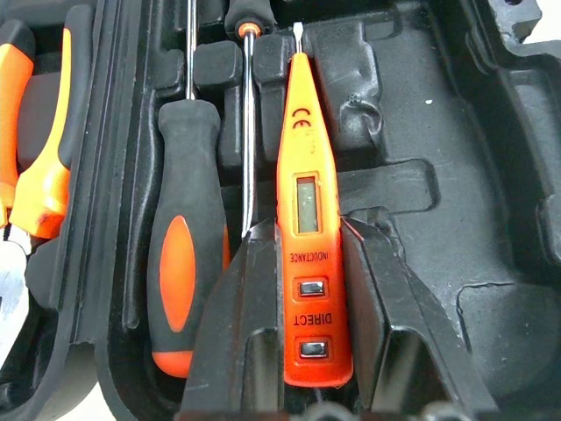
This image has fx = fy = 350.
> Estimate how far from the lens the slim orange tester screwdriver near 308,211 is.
approx. 9.1 cm
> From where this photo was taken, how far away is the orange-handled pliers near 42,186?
approx. 11.7 cm
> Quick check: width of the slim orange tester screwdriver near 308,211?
approx. 1.6 cm
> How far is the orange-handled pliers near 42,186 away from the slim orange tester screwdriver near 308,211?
approx. 9.3 cm
